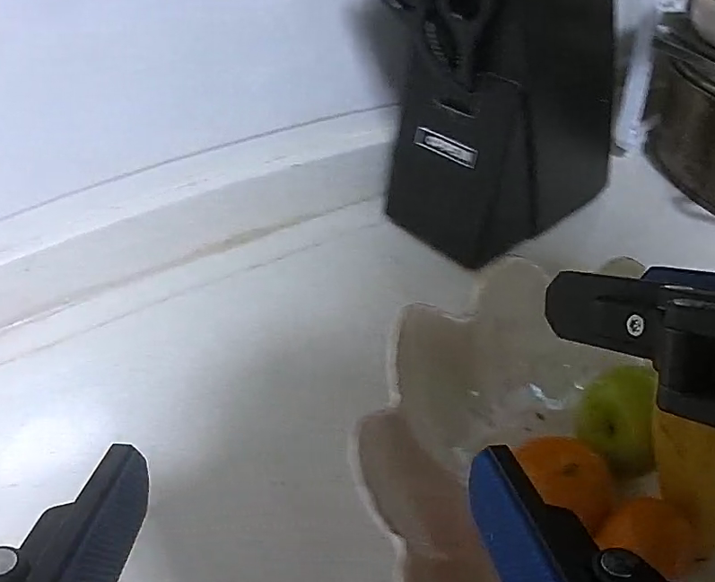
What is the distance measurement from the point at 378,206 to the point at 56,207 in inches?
8.30

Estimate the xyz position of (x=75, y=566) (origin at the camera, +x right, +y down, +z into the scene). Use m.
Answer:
(-0.041, 0.041, 0.066)

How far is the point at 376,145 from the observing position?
366 mm

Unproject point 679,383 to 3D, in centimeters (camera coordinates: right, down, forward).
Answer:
(5.2, 1.4, 7.7)

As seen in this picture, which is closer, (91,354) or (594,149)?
(91,354)

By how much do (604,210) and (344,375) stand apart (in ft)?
0.848

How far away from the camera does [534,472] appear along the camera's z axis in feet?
0.584

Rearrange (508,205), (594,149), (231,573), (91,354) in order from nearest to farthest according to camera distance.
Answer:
1. (231,573)
2. (91,354)
3. (508,205)
4. (594,149)

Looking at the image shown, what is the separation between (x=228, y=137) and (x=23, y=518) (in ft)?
0.781

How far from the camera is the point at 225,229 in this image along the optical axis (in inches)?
13.23

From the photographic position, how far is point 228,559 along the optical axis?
0.191 m

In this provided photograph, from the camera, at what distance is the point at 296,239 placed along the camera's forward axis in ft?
1.151

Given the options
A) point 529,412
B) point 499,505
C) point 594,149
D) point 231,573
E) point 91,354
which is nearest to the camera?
point 499,505

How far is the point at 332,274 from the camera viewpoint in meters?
0.326

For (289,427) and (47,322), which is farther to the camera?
(47,322)

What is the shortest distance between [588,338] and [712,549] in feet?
0.415

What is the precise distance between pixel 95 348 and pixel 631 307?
0.854 feet

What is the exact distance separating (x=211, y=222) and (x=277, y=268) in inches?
1.98

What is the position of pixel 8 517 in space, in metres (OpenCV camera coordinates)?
(-0.152, 0.100, 0.192)

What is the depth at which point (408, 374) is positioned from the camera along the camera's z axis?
0.198 meters

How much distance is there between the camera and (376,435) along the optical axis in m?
0.171

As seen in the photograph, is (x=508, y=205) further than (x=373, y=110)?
No

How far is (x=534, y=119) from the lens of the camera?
281 mm
